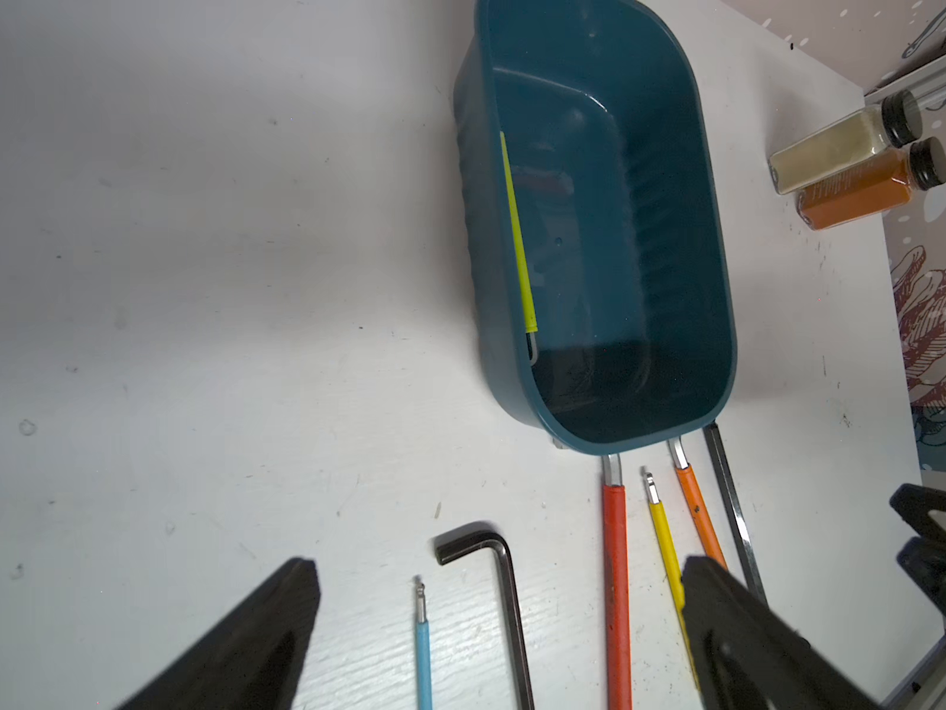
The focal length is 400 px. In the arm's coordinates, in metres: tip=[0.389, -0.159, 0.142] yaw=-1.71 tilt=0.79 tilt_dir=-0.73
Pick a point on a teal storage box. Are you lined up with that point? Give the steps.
Teal storage box: at (577, 77)
Where the gripper would land if lowered straight down: (380, 488)
Error right in the picture ≈ 0.120 m
Error up in the picture ≈ 0.258 m
Picture right, in the arm's axes = (cos(yaw), sin(yaw)) = (cos(-1.71), sin(-1.71)) = (-0.139, -0.990)
Picture up, in the arm's axes = (-sin(yaw), cos(yaw)) = (0.990, -0.139)
Move = error right · picture right + error up · picture up = 0.120 · (-0.139, -0.990) + 0.258 · (0.990, -0.139) = (0.239, -0.155) m
Target = tip + move = (0.389, -0.159) + (0.239, -0.155) = (0.628, -0.314) m
Length of the move = √(0.239² + (-0.155)²) = 0.285 m
Lined up (within 0.02 m)? 0.285 ≥ 0.02, so no
